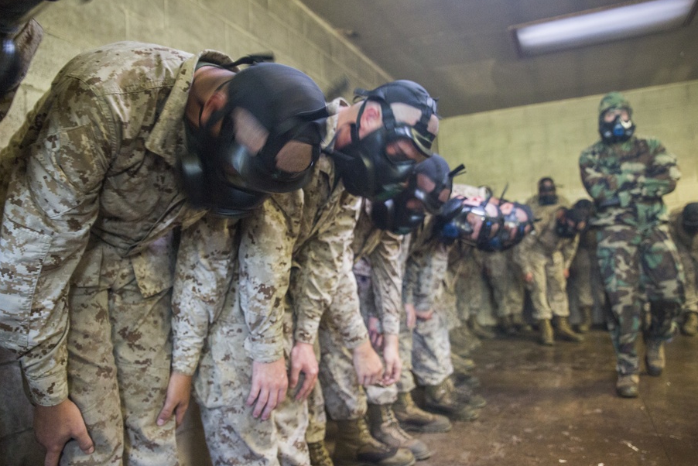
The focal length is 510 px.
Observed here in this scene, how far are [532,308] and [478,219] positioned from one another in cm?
377

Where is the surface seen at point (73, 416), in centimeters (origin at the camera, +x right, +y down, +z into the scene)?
(-68, 45, 125)

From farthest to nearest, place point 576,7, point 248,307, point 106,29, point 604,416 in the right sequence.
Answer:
point 576,7
point 604,416
point 106,29
point 248,307

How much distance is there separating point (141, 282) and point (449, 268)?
124 inches

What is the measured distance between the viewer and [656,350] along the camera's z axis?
3.79 m

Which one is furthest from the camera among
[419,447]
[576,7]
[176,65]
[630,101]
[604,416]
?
[630,101]

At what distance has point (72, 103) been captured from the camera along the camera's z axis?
1.12 meters

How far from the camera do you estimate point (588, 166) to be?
13.0 feet

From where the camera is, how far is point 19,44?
1.14 meters

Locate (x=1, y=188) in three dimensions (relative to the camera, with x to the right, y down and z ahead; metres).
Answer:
(-0.97, -0.12, 1.43)

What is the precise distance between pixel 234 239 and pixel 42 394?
650 mm

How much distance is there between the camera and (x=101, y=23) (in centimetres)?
199

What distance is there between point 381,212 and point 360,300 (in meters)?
0.57

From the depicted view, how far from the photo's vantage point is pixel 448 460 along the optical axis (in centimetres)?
242

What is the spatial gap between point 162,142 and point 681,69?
656cm

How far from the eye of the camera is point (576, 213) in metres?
5.07

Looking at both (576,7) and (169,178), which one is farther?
(576,7)

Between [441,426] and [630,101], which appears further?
[630,101]

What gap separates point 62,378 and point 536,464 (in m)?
2.02

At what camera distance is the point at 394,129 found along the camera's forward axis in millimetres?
1721

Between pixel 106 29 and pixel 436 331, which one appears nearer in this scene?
pixel 106 29

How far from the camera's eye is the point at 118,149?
1.19 metres

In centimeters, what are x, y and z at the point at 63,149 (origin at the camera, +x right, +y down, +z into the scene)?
(-62, -18, 111)
